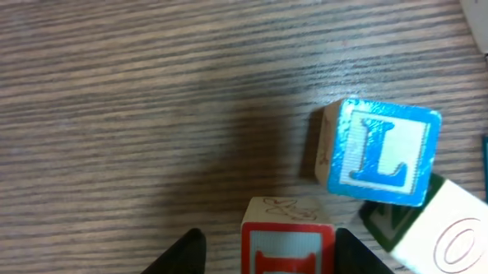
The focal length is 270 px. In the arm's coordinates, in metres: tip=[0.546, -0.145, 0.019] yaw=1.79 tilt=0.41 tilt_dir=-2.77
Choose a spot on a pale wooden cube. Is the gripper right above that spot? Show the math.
Pale wooden cube: pixel (450, 238)
Spot straight below the gripper: (262, 243)
Offset right in the picture ≈ 0.057 m
Offset up in the picture ≈ 0.008 m
Picture right, in the arm's axes = (cos(yaw), sin(yaw)) = (cos(1.79), sin(1.79)) = (-0.217, 0.976)
Picture up, in the arm's axes = (-sin(yaw), cos(yaw)) = (-0.976, -0.217)
Move = offset right × picture right + offset up × picture up = 0.057 × (-0.217, 0.976) + 0.008 × (-0.976, -0.217) = (-0.020, 0.054) m
New position = tip + move = (0.546, -0.145) + (-0.020, 0.054) = (0.526, -0.091) m
Distance to move = √((-0.020)² + 0.054²) = 0.058 m
Lined up (within 0.02 m)? 0.058 ≥ 0.02, so no
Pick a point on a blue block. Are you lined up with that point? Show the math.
Blue block: pixel (379, 135)
Spot straight below the gripper: (262, 243)
Offset right in the picture ≈ 0.035 m
Offset up in the picture ≈ 0.038 m
Picture right, in the arm's axes = (cos(yaw), sin(yaw)) = (cos(1.79), sin(1.79)) = (-0.217, 0.976)
Picture up, in the arm's axes = (-sin(yaw), cos(yaw)) = (-0.976, -0.217)
Move = offset right × picture right + offset up × picture up = 0.035 × (-0.217, 0.976) + 0.038 × (-0.976, -0.217) = (-0.045, 0.026) m
New position = tip + move = (0.546, -0.145) + (-0.045, 0.026) = (0.501, -0.119) m
Distance to move = √((-0.045)² + 0.026²) = 0.052 m
Lined up (within 0.02 m)? 0.052 ≥ 0.02, so no
